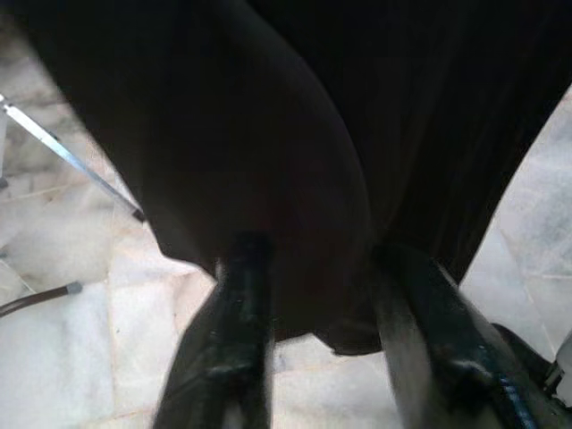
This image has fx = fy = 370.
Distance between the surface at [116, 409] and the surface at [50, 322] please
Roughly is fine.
Somewhere around 11 inches.

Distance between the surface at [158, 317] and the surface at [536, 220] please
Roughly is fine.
Somewhere around 33 inches.

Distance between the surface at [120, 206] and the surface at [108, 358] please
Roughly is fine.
Somewhere around 15 inches.

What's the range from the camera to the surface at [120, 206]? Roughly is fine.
Depth: 37 inches.

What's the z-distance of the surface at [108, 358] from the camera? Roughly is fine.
I'd estimate 30 inches.

